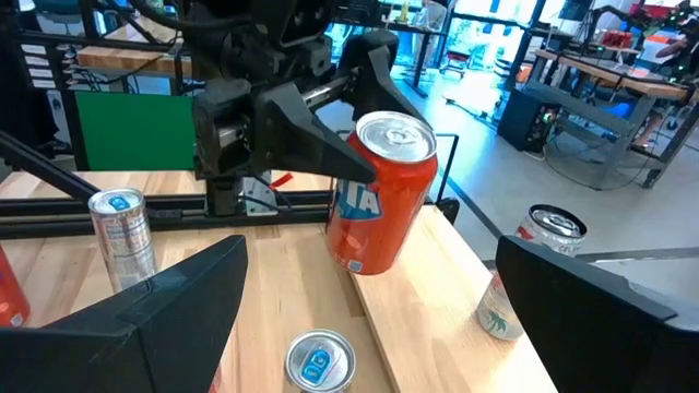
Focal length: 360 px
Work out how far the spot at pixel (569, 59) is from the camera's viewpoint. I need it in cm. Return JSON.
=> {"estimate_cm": 303.0}
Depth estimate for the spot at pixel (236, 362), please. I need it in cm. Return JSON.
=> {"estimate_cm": 38.8}
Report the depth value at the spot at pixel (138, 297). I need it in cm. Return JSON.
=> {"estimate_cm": 6.7}
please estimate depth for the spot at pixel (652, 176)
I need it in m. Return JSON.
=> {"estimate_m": 2.954}
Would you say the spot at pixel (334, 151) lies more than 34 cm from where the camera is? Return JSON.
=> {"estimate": false}
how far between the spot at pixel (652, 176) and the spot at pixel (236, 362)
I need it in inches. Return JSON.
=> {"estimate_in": 147.0}
